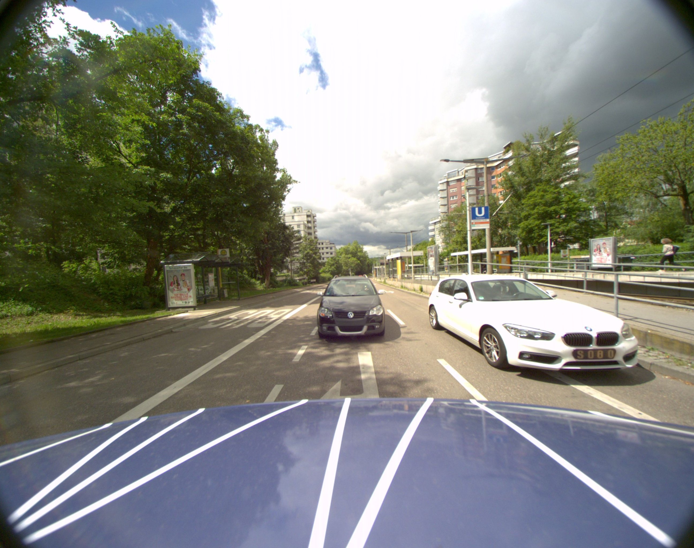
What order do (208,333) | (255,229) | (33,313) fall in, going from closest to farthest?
(208,333), (33,313), (255,229)

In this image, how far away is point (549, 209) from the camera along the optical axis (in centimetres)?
3796

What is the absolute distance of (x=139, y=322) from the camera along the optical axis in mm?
9282

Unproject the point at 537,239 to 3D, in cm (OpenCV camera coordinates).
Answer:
(3085, -600, 3973)

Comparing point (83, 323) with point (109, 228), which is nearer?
point (109, 228)

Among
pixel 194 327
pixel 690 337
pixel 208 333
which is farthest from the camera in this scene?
pixel 194 327

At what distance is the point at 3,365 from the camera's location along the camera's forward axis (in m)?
4.89

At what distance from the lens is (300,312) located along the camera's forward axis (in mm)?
11316

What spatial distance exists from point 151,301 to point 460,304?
53.1 ft

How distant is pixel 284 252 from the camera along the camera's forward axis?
3279cm

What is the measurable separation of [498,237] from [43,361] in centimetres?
5555

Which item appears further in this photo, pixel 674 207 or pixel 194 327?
pixel 674 207

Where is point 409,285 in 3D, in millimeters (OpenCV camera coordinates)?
(5325, 793, 21096)

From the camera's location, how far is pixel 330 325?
538cm

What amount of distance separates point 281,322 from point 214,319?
3.05 m

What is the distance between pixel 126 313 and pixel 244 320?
303 inches

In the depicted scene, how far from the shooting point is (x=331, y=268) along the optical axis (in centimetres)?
7121

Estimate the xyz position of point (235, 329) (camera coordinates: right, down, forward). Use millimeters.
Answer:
(-3732, 1732, 8043)

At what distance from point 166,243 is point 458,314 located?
19328mm

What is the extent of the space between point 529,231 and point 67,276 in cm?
5837

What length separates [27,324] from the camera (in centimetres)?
904

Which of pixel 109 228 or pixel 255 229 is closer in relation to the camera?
pixel 109 228

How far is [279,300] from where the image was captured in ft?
56.3
